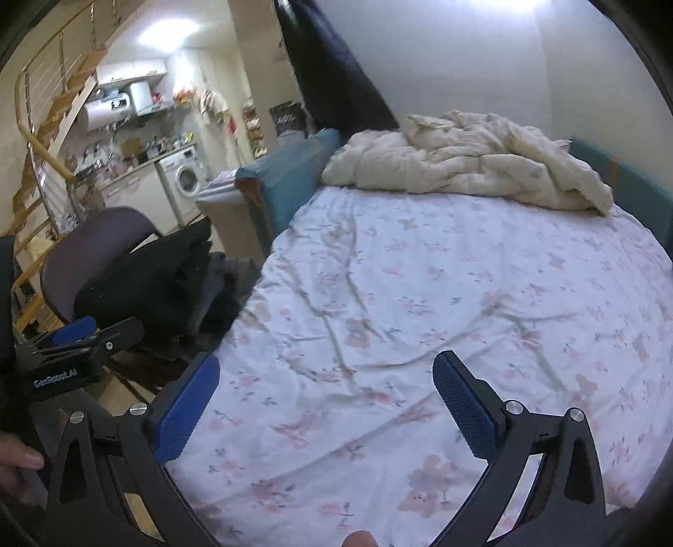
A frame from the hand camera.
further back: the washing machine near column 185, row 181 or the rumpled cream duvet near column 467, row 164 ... The washing machine.
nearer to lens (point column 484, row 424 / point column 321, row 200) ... Point column 484, row 424.
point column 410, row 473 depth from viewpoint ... 219 mm.
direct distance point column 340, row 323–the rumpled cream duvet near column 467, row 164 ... 763 mm.
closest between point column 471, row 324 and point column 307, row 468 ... Point column 307, row 468.
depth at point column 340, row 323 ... 430 mm.
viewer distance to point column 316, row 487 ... 221 mm.
